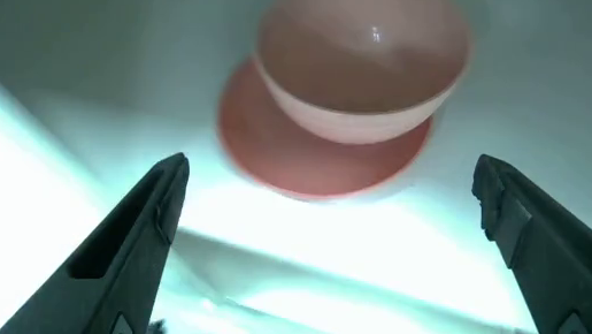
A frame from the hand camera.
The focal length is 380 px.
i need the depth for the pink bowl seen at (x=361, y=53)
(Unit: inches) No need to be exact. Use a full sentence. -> Relative to the camera, the pink bowl seen at (x=361, y=53) sits at a depth of 11 inches.
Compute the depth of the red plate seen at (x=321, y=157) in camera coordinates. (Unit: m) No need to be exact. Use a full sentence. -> The red plate seen at (x=321, y=157) sits 0.25 metres from the camera.
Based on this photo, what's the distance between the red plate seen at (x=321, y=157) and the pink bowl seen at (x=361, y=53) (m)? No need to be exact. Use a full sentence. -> As the crow flies, the red plate seen at (x=321, y=157) to the pink bowl seen at (x=361, y=53) is 0.09 metres.
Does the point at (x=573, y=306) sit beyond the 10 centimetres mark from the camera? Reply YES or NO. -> NO
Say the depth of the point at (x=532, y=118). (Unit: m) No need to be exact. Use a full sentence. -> The range from the camera to the point at (x=532, y=118) is 0.26 metres.
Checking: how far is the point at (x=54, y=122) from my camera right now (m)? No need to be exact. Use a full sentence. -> Looking through the camera, the point at (x=54, y=122) is about 0.31 metres away.
